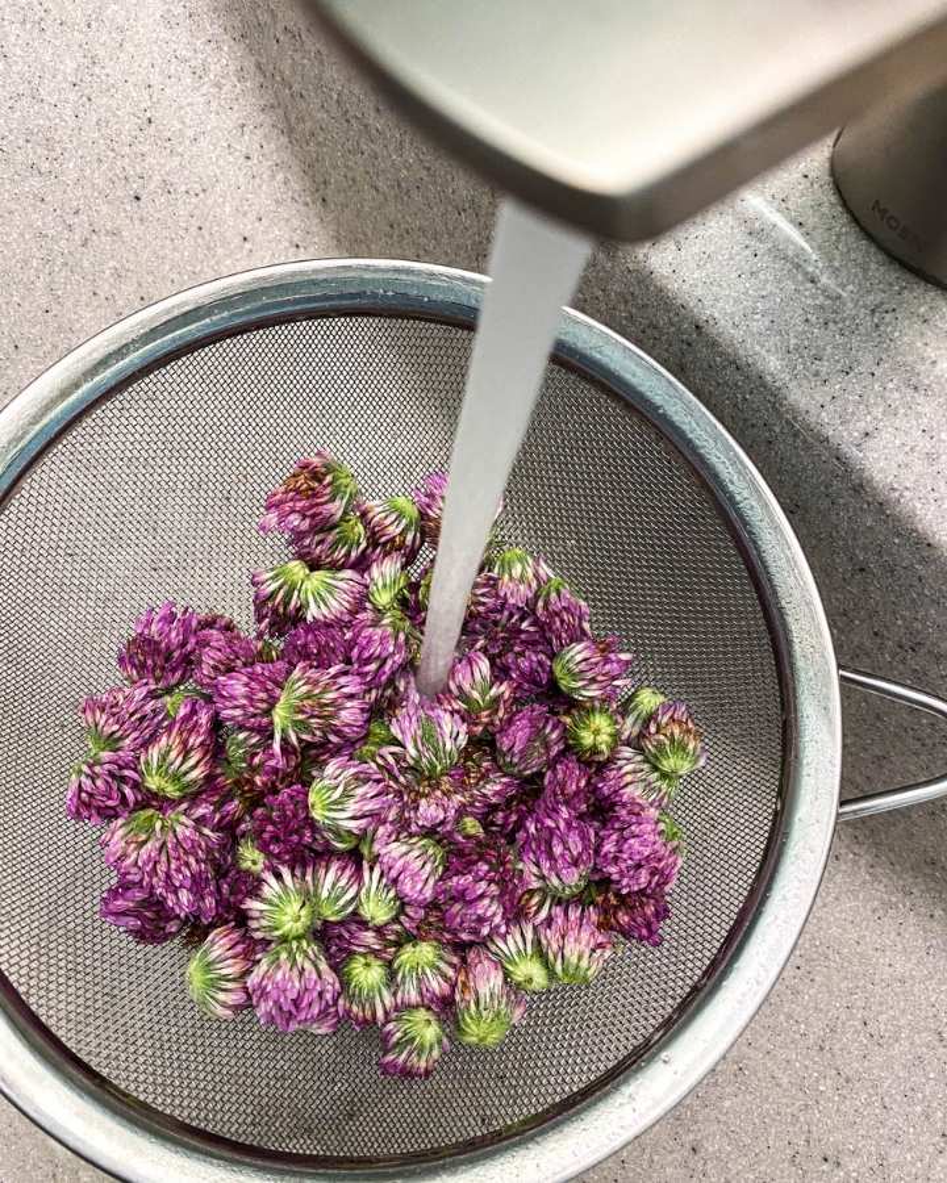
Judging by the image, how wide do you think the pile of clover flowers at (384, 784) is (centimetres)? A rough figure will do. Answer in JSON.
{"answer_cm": 15}
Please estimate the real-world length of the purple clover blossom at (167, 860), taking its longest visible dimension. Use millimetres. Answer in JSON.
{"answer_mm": 30}
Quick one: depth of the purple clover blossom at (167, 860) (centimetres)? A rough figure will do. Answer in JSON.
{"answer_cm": 38}
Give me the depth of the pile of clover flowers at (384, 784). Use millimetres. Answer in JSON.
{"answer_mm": 377}
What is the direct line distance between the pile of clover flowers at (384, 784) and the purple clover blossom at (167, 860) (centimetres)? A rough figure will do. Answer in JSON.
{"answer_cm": 5}
